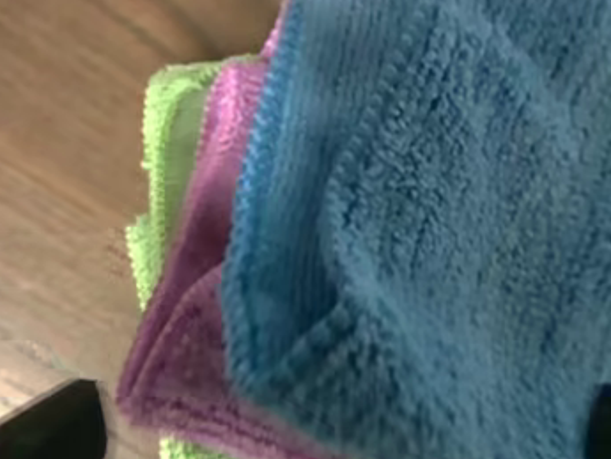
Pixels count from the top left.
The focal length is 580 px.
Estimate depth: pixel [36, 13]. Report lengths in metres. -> approx. 0.197 m
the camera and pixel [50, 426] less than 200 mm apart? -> yes
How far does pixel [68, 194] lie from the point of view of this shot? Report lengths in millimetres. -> approx. 196 mm
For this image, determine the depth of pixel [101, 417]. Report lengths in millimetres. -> approx. 98 mm
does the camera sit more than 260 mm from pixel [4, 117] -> no
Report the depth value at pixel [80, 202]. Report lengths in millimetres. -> approx. 197 mm
